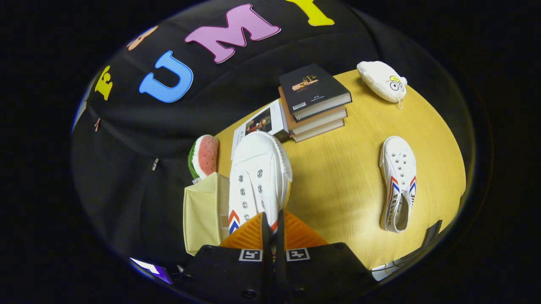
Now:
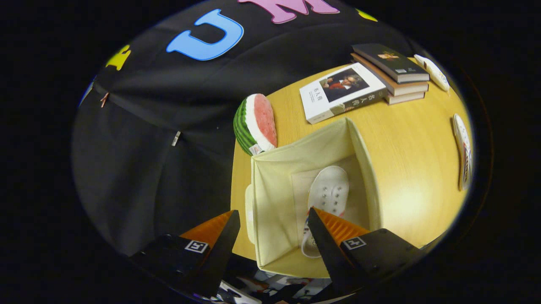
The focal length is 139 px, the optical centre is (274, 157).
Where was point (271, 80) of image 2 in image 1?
[222, 117]
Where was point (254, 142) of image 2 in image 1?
[197, 176]
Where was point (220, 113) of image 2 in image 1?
[187, 145]
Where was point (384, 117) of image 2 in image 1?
[289, 157]
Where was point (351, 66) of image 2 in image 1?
[270, 106]
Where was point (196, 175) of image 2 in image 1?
[171, 195]
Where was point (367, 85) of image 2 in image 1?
[270, 128]
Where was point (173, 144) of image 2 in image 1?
[153, 169]
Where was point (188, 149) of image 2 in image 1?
[164, 173]
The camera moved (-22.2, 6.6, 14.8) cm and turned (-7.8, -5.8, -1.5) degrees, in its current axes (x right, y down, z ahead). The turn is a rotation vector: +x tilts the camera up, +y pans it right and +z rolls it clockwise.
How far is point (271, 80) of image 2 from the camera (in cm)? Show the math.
In image 1: (222, 117)
Lens distortion: too large to triangulate
Depth ≈ 60.6 cm
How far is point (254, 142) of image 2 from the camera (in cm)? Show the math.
In image 1: (197, 176)
Lens distortion: too large to triangulate
Depth ≈ 43.0 cm
